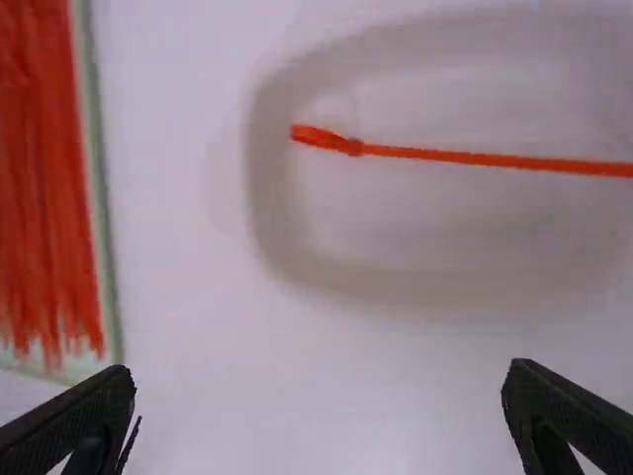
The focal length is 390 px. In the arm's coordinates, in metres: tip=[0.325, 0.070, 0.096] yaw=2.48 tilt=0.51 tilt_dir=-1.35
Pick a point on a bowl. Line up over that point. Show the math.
Bowl: at (415, 238)
Going straight down, the gripper lands at: (417, 273)
Offset right in the image ≈ -0.001 m
Offset up in the image ≈ 0.019 m
Image right, in the arm's axes = (cos(yaw), sin(yaw)) = (cos(2.48), sin(2.48)) = (-0.789, 0.614)
Image up, in the arm's axes = (-sin(yaw), cos(yaw)) = (-0.614, -0.789)
Move = offset right × image right + offset up × image up = -0.001 × (-0.789, 0.614) + 0.019 × (-0.614, -0.789) = (-0.011, -0.016) m
New position = tip + move = (0.325, 0.070) + (-0.011, -0.016) = (0.314, 0.054) m
Length of the move = √((-0.011)² + (-0.016)²) = 0.019 m
Already lined up (within 0.02 m)? 0.019 < 0.02, so yes
